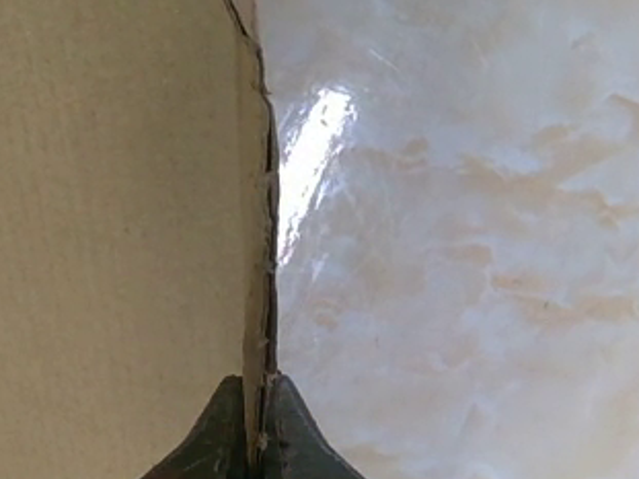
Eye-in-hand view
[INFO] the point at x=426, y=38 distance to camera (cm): 21.0
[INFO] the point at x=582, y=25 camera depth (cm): 21.7
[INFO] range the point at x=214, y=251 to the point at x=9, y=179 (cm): 5.2
